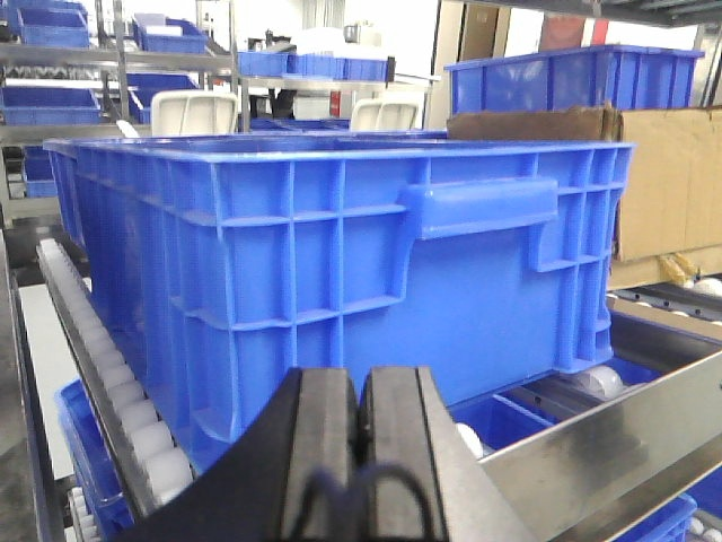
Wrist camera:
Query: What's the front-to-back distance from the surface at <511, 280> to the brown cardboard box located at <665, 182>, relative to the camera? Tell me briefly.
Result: About 30.7 cm.
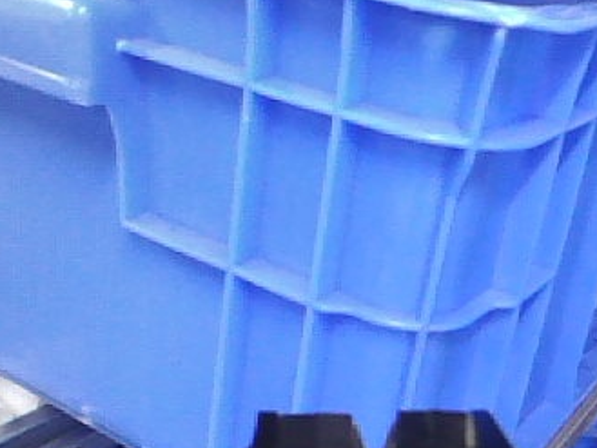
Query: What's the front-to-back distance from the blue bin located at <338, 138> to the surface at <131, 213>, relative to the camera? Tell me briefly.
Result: About 4.9 cm.
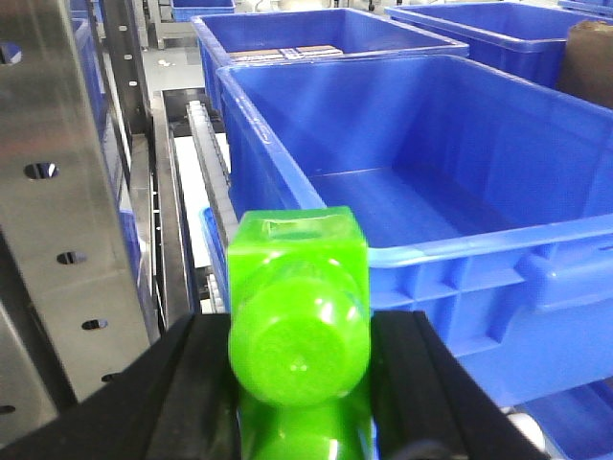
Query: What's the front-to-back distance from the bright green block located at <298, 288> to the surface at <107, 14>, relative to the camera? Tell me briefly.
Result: About 71.3 cm.
